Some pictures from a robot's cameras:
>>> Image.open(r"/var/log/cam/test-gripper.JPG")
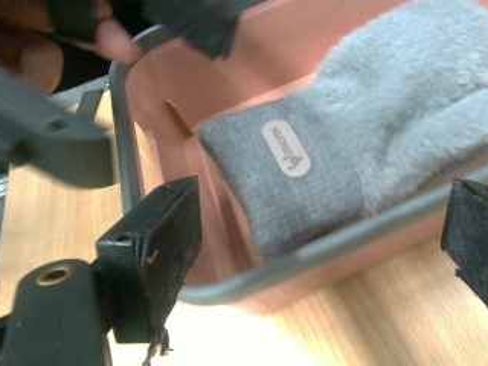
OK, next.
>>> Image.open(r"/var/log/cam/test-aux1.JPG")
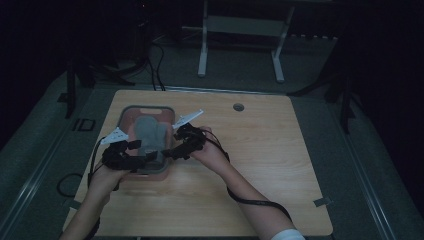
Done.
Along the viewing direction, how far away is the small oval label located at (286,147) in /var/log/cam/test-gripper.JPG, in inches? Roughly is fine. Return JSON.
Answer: {"answer_in": 7}
